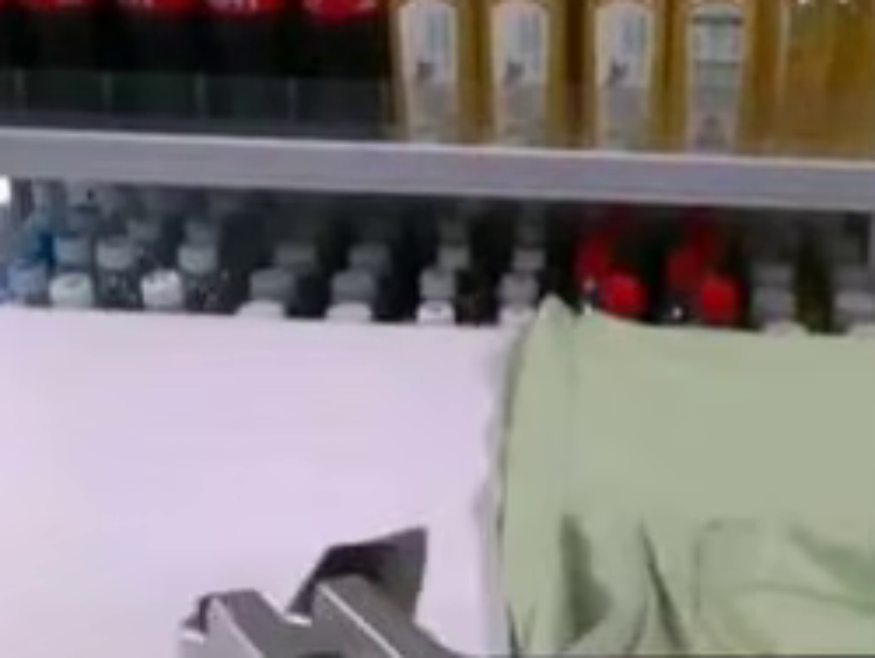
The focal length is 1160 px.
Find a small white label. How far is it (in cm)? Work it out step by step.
Location: (617, 19)
Edges: (623, 1), (623, 148)
Size in the image = 148 − 1 = 147 px
True size ≈ 11.0 cm
Depth = focal length × true size / size in the image = 1160 × 11.0 / 147 = 86.8 cm
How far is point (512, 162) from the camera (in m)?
0.871
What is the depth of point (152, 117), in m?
0.894
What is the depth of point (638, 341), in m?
0.416
